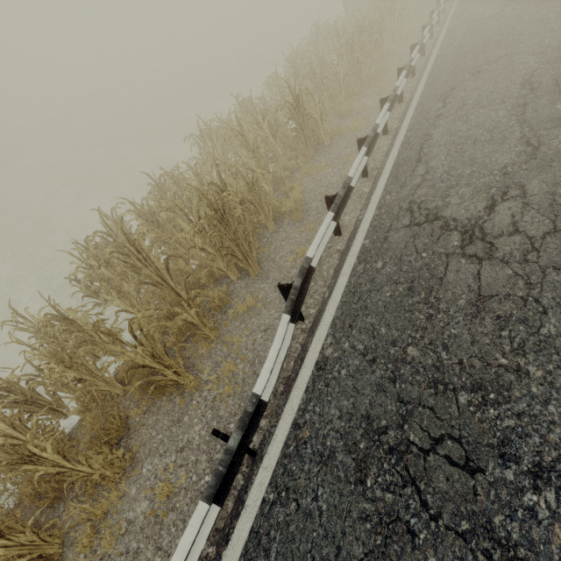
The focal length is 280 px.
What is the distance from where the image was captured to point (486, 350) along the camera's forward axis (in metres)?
3.08

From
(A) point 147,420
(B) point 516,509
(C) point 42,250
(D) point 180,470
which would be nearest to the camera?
(B) point 516,509

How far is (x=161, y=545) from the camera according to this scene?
3.13 m

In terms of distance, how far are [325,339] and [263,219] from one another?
3.19m

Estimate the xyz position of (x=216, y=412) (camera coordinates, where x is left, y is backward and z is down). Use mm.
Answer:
(909, -3959, 1862)

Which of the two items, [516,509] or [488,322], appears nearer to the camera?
[516,509]

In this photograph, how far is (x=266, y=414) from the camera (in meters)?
3.66

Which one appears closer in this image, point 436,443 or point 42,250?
point 436,443

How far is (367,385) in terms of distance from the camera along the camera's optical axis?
10.8 feet

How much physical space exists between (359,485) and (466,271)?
2.96 m

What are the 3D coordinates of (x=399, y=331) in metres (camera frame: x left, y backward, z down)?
(-1.52, -3.60, 0.66)

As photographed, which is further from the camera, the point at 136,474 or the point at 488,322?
the point at 136,474

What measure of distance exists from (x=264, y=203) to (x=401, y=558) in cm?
552

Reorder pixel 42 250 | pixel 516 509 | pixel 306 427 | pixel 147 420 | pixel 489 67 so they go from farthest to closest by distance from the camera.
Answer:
pixel 42 250 > pixel 489 67 > pixel 147 420 > pixel 306 427 > pixel 516 509

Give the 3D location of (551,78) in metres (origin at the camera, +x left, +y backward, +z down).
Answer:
(-5.95, -6.16, -4.43)

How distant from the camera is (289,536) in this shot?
8.75 ft

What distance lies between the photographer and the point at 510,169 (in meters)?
4.77

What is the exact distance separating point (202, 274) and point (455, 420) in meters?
4.33

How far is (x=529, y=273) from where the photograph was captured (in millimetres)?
3465

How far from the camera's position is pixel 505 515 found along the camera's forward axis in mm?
2246

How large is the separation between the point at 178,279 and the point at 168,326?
122 cm

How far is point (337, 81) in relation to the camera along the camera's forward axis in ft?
32.0
